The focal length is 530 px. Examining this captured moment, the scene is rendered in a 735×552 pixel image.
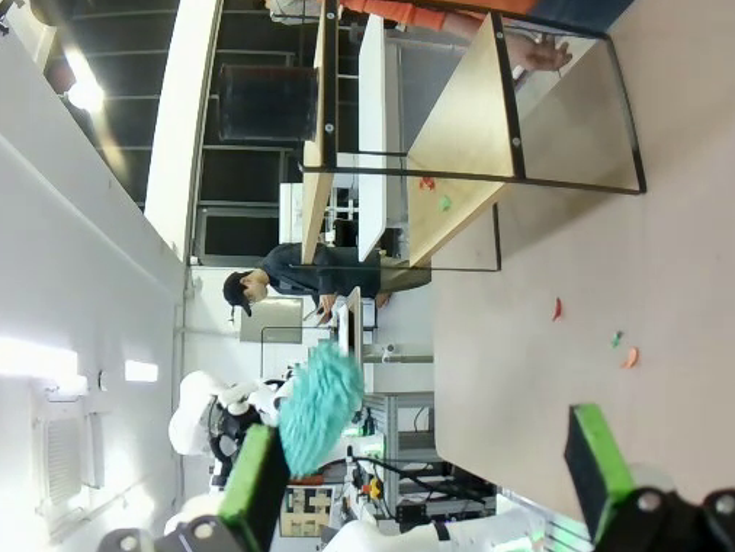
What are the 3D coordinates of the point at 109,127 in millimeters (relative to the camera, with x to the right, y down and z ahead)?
(-2885, -1681, 5313)

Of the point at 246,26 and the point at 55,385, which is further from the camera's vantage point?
the point at 246,26

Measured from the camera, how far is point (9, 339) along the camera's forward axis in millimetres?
2451

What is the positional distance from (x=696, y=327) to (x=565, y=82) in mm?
405

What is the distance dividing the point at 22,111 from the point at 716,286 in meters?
3.174

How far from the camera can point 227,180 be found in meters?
5.901

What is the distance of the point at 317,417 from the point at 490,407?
1.346 ft

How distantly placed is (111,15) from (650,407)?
22.145 ft

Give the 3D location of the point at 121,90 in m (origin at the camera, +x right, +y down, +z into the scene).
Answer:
(-2.798, -2.125, 5.355)

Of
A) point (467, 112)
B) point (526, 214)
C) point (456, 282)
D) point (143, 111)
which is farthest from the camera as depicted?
point (143, 111)

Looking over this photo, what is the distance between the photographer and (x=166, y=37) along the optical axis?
5.461 m

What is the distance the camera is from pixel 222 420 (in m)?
0.862

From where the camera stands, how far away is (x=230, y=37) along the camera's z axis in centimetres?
576.8

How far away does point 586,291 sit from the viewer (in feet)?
2.120

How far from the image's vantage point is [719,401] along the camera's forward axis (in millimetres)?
390

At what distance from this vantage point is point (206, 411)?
2.870ft

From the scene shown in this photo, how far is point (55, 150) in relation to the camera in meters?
2.937

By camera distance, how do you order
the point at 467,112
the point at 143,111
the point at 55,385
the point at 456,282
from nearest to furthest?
the point at 467,112 → the point at 456,282 → the point at 55,385 → the point at 143,111

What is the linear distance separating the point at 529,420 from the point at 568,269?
26.5cm

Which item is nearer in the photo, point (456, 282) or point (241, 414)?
point (241, 414)

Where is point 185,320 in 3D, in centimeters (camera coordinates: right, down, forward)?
(-204.4, 49.6, 569.6)

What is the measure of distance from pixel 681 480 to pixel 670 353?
12.7 cm

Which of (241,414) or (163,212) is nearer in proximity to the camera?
(241,414)
